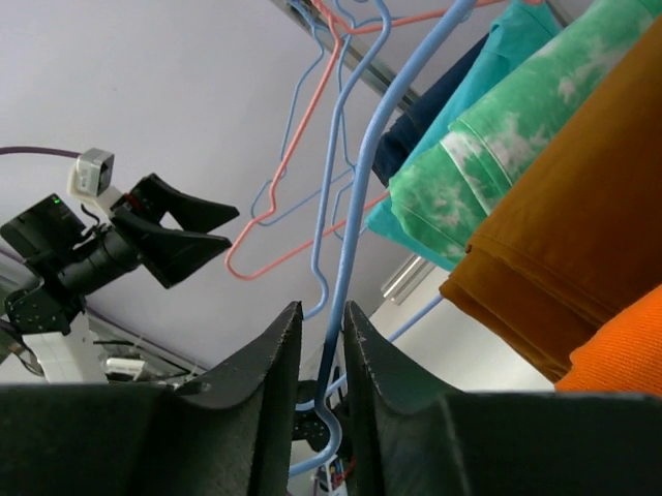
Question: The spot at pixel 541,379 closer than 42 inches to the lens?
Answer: Yes

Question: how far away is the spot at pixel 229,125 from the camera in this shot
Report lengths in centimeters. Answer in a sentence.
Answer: The camera is separated from the spot at pixel 229,125 by 72.6 centimeters.

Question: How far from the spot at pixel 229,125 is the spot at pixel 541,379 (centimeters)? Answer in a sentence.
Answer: Between the spot at pixel 541,379 and the spot at pixel 229,125, the distance is 62.7 centimeters.

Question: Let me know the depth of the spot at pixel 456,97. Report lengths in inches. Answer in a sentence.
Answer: The estimated depth of the spot at pixel 456,97 from the camera is 15.5 inches.

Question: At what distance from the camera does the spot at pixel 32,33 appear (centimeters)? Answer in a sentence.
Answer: From the viewpoint of this photo, the spot at pixel 32,33 is 62.8 centimeters away.

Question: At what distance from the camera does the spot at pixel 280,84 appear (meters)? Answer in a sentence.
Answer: The z-distance from the camera to the spot at pixel 280,84 is 0.705 meters.

